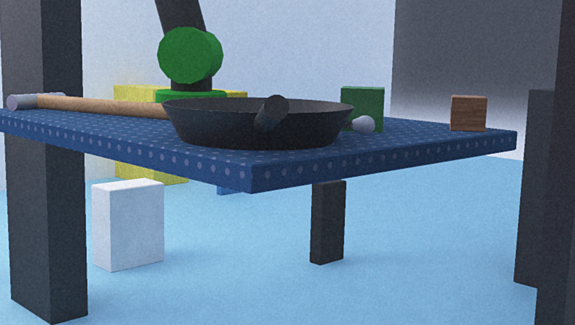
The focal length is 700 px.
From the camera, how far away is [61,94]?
1.251 meters

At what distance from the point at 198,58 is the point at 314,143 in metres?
0.463

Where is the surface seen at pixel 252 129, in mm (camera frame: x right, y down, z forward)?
(-38, -36, 770)

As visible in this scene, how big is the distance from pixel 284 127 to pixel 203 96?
0.468 meters

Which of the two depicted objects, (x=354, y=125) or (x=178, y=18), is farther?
(x=178, y=18)

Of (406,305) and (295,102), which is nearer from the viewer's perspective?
(295,102)

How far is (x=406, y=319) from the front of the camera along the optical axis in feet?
7.134

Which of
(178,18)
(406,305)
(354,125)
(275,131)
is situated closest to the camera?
(275,131)

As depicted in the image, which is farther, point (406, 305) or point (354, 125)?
point (406, 305)

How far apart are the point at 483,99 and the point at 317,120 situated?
345 mm

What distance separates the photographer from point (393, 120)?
45.74 inches

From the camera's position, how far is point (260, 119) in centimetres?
65.3

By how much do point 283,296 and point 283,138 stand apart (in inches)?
64.42

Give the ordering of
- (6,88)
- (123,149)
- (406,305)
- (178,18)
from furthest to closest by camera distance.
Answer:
(406,305), (6,88), (178,18), (123,149)

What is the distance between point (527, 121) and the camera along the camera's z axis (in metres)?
2.460

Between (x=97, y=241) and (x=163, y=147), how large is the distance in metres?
1.901

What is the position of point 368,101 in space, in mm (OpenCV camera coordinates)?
(114, -86, 984)

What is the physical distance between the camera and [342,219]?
108.04 inches

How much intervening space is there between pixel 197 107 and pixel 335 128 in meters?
0.216

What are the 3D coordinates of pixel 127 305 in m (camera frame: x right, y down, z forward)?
(-0.511, 0.457, 2.230)

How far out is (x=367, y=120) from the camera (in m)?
0.943

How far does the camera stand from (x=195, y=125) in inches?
31.16

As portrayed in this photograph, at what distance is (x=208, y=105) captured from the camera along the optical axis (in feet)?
3.146
